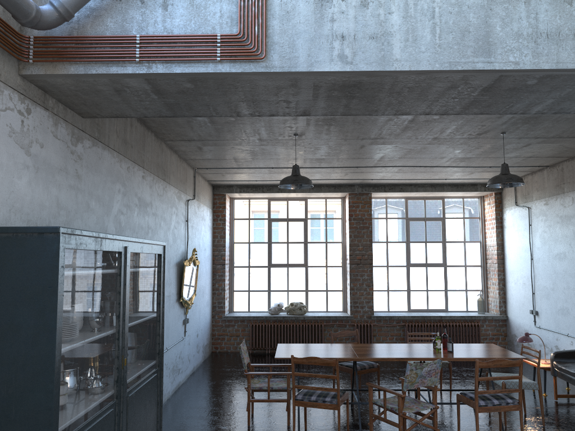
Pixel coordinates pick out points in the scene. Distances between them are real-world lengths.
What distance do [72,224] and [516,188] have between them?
375 inches

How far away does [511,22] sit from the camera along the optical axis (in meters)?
3.52

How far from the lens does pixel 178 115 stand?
456 centimetres

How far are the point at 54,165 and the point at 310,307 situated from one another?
906 centimetres

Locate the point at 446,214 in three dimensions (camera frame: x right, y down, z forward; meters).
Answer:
(4.00, -0.02, 12.52)

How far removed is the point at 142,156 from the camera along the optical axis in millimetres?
6413

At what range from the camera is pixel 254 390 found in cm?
688

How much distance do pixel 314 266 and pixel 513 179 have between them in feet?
21.0

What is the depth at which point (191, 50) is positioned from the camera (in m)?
3.54

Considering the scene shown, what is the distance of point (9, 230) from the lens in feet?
9.50

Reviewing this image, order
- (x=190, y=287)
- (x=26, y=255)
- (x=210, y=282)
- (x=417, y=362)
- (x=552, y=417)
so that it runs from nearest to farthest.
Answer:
1. (x=26, y=255)
2. (x=552, y=417)
3. (x=417, y=362)
4. (x=190, y=287)
5. (x=210, y=282)

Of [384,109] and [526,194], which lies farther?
[526,194]

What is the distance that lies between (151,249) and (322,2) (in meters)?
2.70

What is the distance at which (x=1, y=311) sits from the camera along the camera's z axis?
2.87 m

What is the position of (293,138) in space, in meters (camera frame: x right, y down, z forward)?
(0.09, -1.14, 7.34)

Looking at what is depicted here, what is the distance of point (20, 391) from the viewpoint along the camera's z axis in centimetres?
283

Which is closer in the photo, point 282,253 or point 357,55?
point 357,55

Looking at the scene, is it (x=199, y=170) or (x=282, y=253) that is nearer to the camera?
(x=199, y=170)

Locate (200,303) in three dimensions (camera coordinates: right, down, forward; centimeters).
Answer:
(-179, 181, 1025)

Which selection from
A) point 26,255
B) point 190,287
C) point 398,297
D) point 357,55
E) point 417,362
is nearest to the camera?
point 26,255

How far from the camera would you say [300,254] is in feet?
41.0

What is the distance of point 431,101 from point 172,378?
5978 millimetres

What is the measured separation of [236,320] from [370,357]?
5905mm
